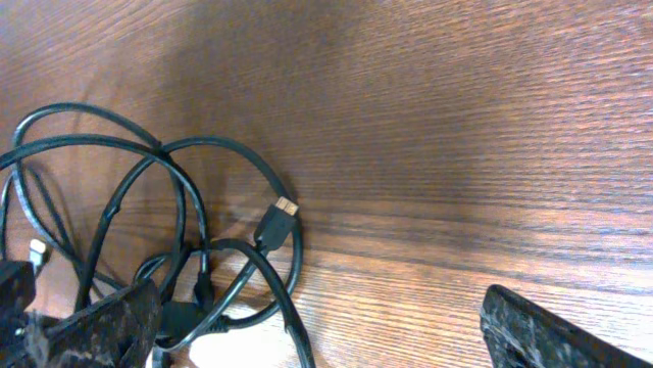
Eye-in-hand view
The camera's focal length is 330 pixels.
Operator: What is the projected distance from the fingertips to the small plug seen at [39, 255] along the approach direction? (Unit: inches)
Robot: Approx. 8.4 in
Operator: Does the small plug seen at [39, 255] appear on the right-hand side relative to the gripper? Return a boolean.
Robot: False
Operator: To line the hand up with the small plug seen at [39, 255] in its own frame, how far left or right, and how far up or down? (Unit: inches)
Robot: 12.1 in left, 5.7 in down
